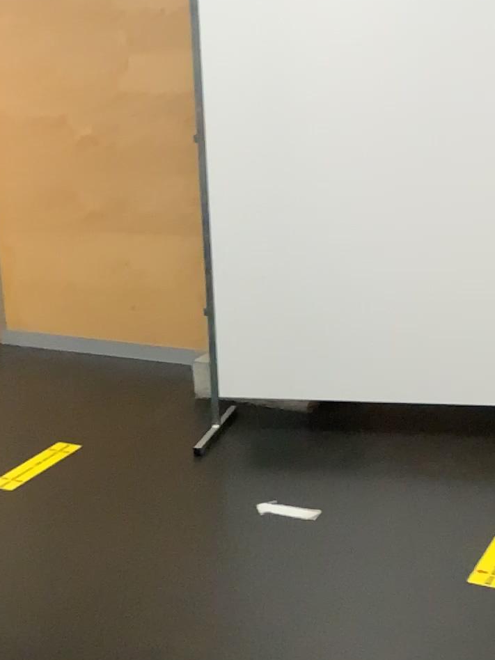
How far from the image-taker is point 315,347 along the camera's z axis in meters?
3.81

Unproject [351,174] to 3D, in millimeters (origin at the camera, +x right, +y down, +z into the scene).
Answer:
(337, -502, 3618)

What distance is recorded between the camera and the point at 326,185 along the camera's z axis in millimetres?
3645

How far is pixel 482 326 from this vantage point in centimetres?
368

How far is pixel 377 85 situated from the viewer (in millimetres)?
3518

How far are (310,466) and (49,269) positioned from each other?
6.13 feet

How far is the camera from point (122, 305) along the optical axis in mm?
4838

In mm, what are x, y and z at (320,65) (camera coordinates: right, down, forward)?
(230, -838, 3531)

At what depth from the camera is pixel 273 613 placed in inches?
109

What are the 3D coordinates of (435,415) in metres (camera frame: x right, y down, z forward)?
(0.66, 0.30, 3.96)

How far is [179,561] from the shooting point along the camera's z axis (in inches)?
120

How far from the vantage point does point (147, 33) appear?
14.6 ft

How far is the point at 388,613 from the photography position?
274 cm
